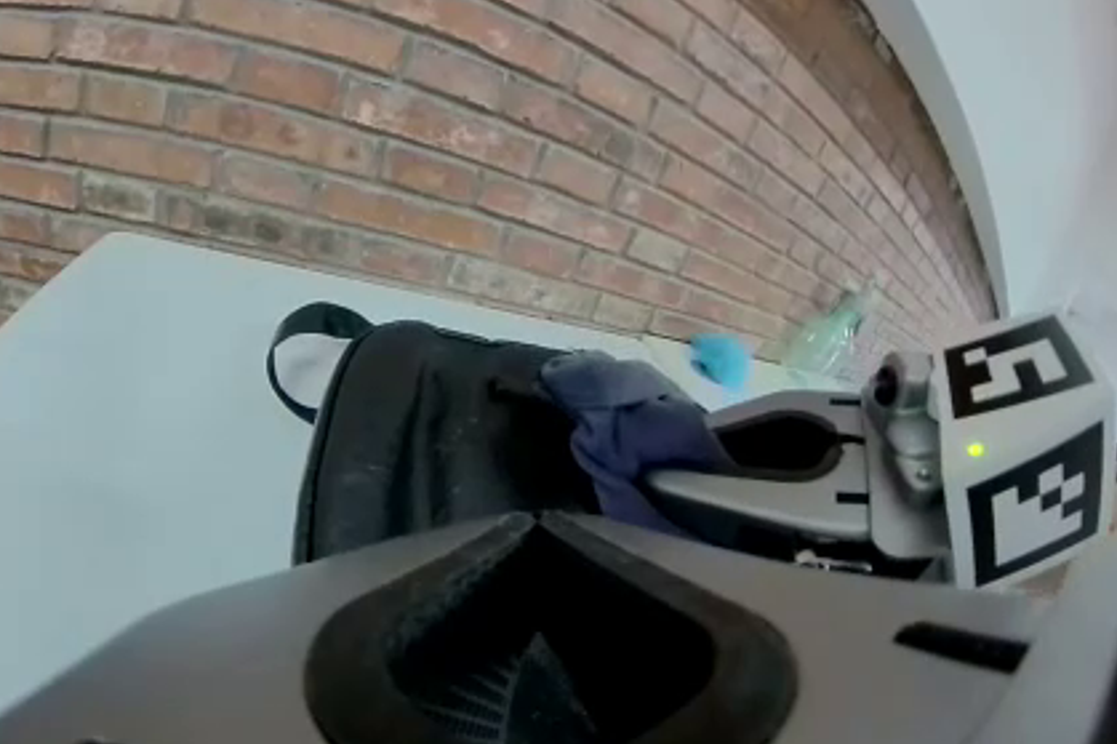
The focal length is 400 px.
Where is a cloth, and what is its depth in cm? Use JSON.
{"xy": [633, 420], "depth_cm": 18.2}
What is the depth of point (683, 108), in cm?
49.7
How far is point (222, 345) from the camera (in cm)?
31.1
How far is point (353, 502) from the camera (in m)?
0.143
